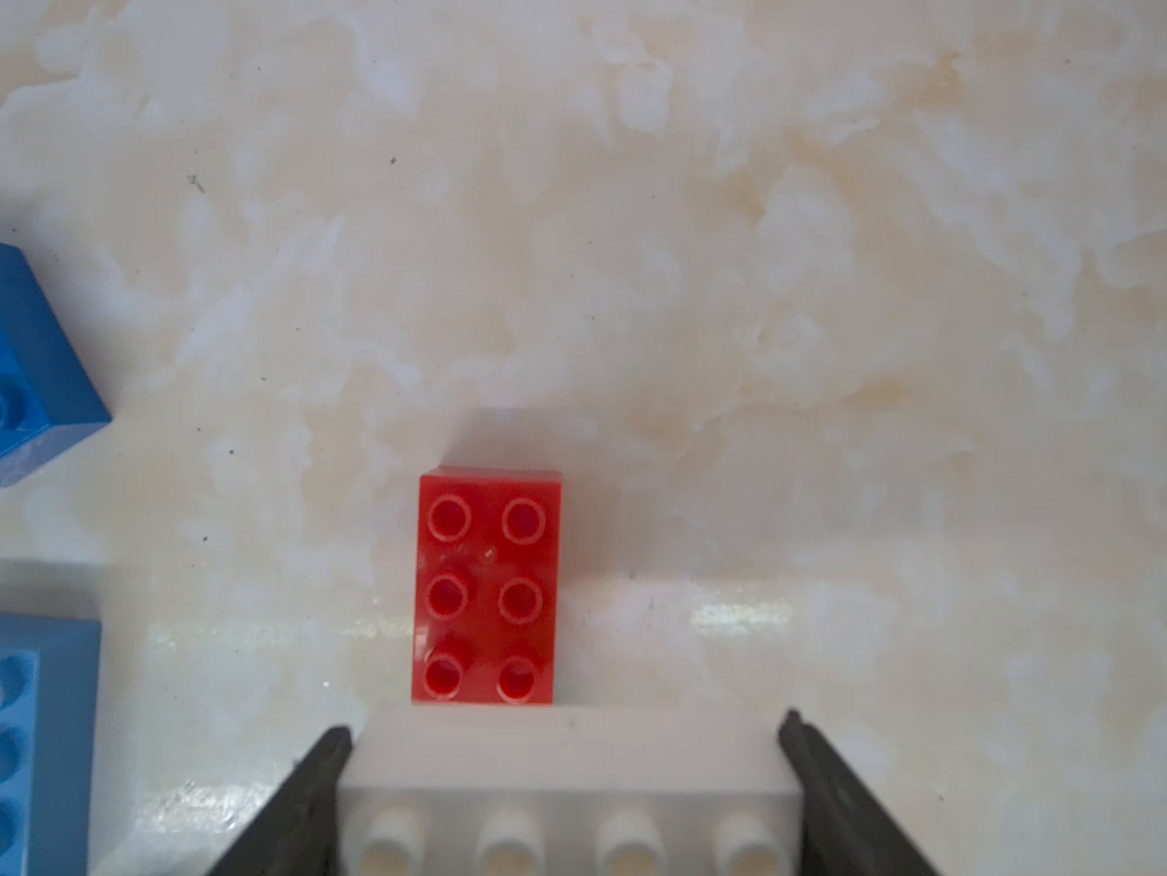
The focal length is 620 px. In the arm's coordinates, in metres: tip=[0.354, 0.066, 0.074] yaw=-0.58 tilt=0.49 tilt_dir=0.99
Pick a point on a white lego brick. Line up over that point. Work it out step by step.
White lego brick: at (570, 847)
Spot straight below the gripper: (571, 777)
Error right in the image ≈ 0.000 m
Error up in the image ≈ 0.002 m
Image right, in the arm's axes = (cos(yaw), sin(yaw)) = (cos(-0.58), sin(-0.58)) = (0.836, -0.548)
Image up, in the arm's axes = (-sin(yaw), cos(yaw)) = (0.548, 0.836)
Move = error right × image right + error up × image up = 0.000 × (0.836, -0.548) + 0.002 × (0.548, 0.836) = (0.001, 0.002) m
Target = tip + move = (0.354, 0.066) + (0.001, 0.002) = (0.355, 0.068) m
Distance to move = √(0.001² + 0.002²) = 0.002 m
Lined up before moving (within 0.02 m)? 0.002 < 0.02, so yes
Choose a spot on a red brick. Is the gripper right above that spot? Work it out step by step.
Red brick: at (486, 590)
Spot straight below the gripper: (571, 777)
Error right in the image ≈ -0.018 m
Error up in the image ≈ 0.017 m
Image right, in the arm's axes = (cos(yaw), sin(yaw)) = (cos(-0.58), sin(-0.58)) = (0.836, -0.548)
Image up, in the arm's axes = (-sin(yaw), cos(yaw)) = (0.548, 0.836)
Move = error right × image right + error up × image up = -0.018 × (0.836, -0.548) + 0.017 × (0.548, 0.836) = (-0.006, 0.024) m
Target = tip + move = (0.354, 0.066) + (-0.006, 0.024) = (0.348, 0.090) m
Distance to move = √((-0.006)² + 0.024²) = 0.025 m
Lined up (within 0.02 m)? 0.025 ≥ 0.02, so no
